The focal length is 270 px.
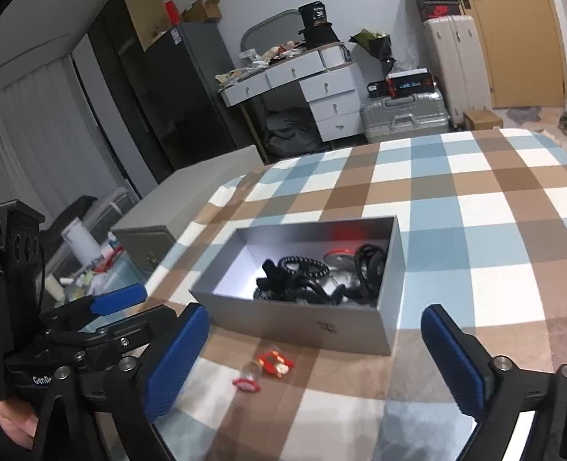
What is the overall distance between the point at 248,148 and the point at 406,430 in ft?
2.357

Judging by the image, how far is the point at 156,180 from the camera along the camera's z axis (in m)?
2.771

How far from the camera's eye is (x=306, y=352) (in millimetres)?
214

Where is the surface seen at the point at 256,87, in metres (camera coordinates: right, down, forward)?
(-0.212, -0.982, 1.665)

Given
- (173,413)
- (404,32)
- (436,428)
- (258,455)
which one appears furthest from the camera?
(404,32)

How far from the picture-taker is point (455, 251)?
224 mm

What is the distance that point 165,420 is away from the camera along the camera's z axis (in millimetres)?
200

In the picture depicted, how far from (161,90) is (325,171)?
213.2cm

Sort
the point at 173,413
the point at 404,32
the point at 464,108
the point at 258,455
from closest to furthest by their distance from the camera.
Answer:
1. the point at 258,455
2. the point at 173,413
3. the point at 464,108
4. the point at 404,32

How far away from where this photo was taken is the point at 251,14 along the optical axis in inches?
65.86

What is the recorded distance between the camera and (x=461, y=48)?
965 mm

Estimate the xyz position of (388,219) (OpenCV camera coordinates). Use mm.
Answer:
(88, -9, 213)

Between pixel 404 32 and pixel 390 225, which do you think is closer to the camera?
pixel 390 225

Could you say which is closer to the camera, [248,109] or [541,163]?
[541,163]

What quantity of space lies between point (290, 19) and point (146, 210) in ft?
5.948

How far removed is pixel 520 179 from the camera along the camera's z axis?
0.816 ft

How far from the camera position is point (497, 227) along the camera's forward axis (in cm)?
21.8

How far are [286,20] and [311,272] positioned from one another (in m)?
2.098

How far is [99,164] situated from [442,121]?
11.742 feet

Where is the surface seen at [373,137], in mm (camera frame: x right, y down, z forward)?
(487, -517, 1354)

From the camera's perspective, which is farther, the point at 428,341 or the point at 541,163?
the point at 541,163

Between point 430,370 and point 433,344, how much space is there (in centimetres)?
9.6

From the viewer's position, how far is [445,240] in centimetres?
24.2
